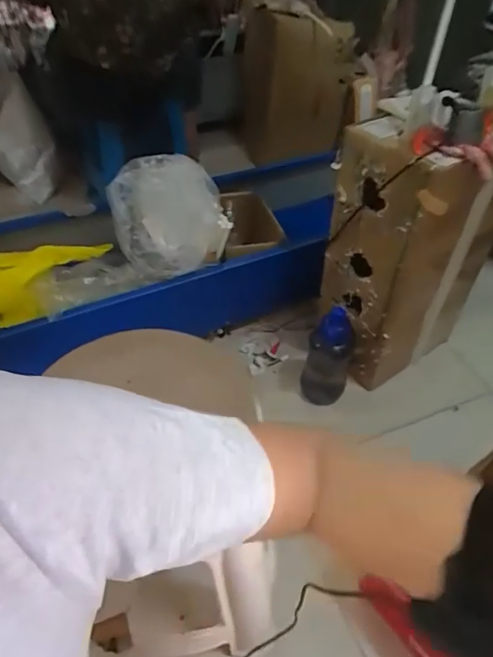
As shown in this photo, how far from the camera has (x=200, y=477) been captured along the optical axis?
23.0 centimetres

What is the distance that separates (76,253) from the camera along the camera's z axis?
1.004m

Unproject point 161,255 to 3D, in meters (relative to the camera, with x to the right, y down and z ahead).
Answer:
(-0.192, -0.164, 1.036)

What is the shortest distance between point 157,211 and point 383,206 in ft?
1.572

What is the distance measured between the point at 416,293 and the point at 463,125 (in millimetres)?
310

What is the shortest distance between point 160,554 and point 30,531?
74mm

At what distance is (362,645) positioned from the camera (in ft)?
2.293

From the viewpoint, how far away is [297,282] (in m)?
1.199

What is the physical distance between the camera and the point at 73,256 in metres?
1.005

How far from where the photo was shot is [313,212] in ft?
4.640

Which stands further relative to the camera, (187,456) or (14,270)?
(14,270)

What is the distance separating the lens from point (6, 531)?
0.558ft

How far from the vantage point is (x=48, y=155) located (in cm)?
177.2

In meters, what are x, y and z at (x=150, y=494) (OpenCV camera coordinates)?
(-0.043, 0.075, 0.208)

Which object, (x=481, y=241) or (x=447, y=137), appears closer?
(x=447, y=137)

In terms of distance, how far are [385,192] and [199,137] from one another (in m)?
1.491

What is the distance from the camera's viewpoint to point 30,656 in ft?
0.629

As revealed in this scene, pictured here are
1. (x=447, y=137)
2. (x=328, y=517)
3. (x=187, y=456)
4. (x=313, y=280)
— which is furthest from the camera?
(x=313, y=280)

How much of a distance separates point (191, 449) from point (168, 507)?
31mm

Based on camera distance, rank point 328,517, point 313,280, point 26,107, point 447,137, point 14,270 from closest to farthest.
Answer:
point 328,517 → point 447,137 → point 14,270 → point 313,280 → point 26,107

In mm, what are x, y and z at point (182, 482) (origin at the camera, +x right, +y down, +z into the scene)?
(-31, 74, 221)

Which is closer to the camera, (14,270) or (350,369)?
(14,270)

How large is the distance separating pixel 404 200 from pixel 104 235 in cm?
84.6
